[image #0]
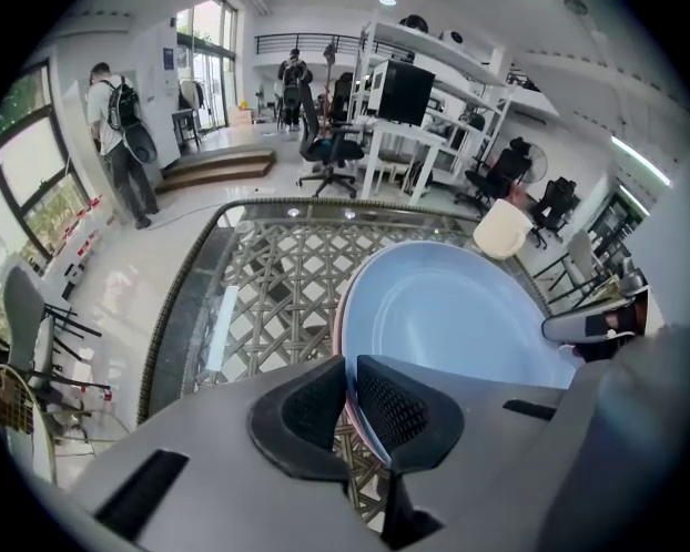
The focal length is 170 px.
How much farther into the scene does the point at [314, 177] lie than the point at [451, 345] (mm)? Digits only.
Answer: 1460
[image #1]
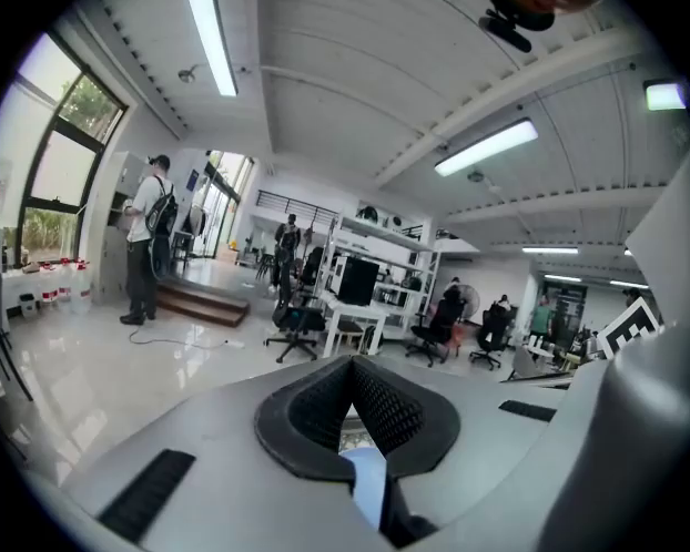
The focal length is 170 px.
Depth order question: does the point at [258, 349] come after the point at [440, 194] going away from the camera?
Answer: No.
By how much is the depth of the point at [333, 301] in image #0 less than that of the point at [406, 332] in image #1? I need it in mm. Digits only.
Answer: 2929
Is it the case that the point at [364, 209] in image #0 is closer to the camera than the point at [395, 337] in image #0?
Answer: No.
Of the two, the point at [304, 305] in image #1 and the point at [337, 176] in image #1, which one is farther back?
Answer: point at [337, 176] in image #1
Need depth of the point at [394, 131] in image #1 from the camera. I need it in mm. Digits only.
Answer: 1631
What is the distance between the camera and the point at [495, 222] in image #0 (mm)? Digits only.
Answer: 231
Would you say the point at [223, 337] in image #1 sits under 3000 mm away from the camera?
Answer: Yes.
